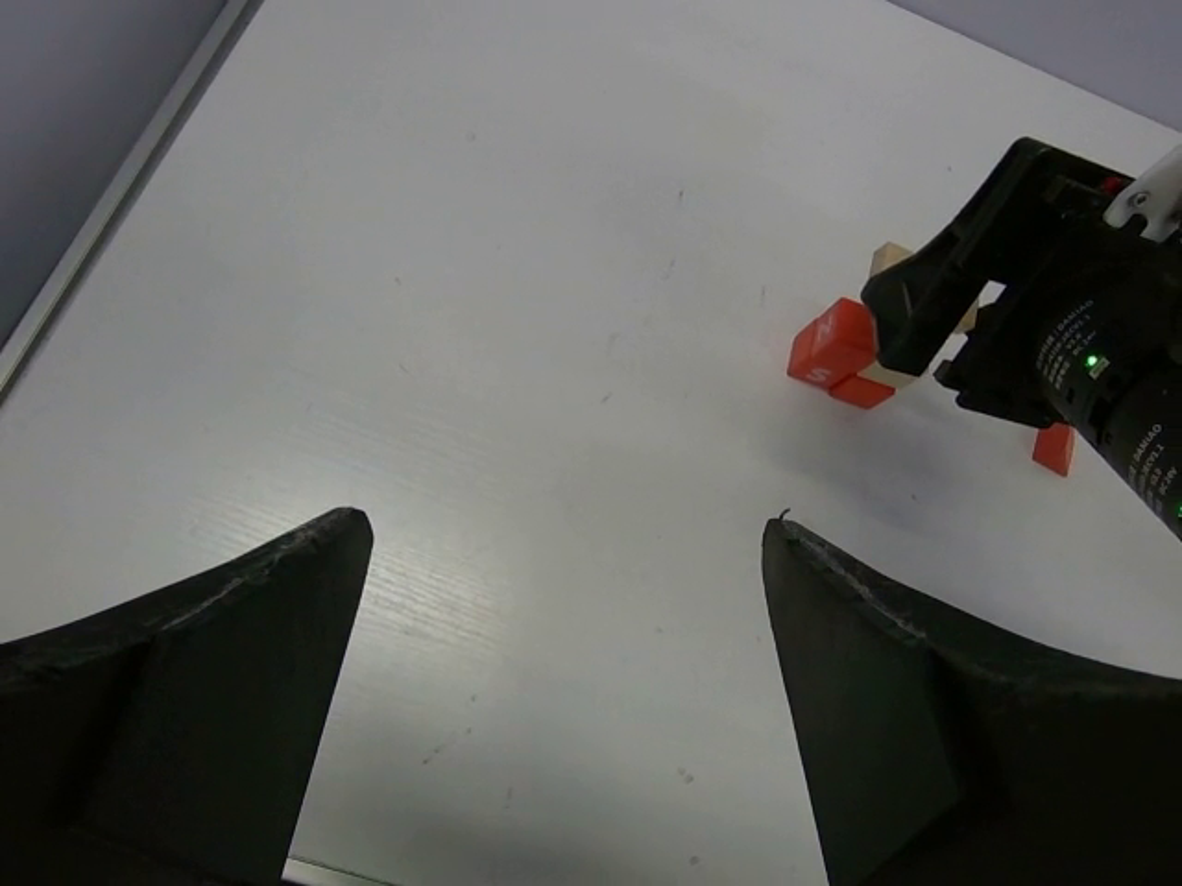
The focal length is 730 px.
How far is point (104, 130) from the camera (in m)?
0.42
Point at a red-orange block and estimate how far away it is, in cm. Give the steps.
Location: (835, 346)
Opposite edges: (813, 323), (854, 373)
Span in pixels = sqrt((854 - 813)^2 + (373 - 323)^2) = 65 px
Physical span ≈ 3.8 cm
Distance from the camera = focal length * physical span / span in pixels = 730 * 3.8 / 65 = 42.7 cm
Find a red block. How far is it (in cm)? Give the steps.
Location: (856, 392)
Opposite edges: (837, 384), (885, 400)
Span in pixels = sqrt((885 - 837)^2 + (400 - 384)^2) = 51 px
Physical span ≈ 3.1 cm
Distance from the camera = focal length * physical span / span in pixels = 730 * 3.1 / 51 = 44.4 cm
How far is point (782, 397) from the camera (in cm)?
45.7
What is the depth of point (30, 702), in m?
0.06
